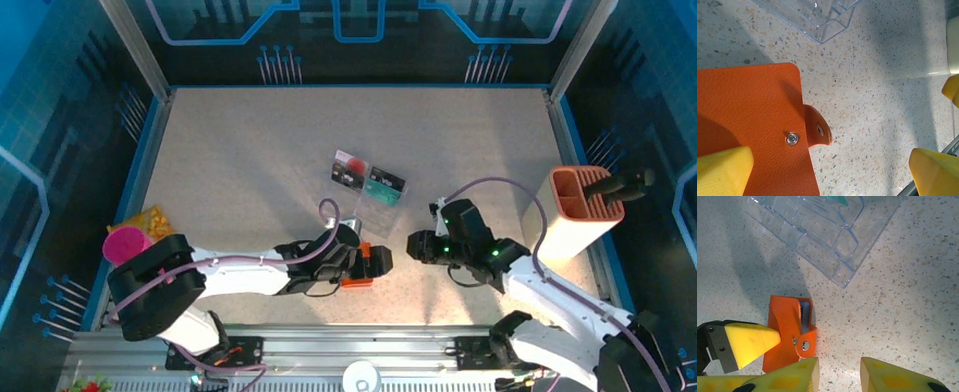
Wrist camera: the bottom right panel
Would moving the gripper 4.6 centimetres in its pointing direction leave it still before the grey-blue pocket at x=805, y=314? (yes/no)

yes

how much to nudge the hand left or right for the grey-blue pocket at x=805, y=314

Looks like 0.040 metres left.

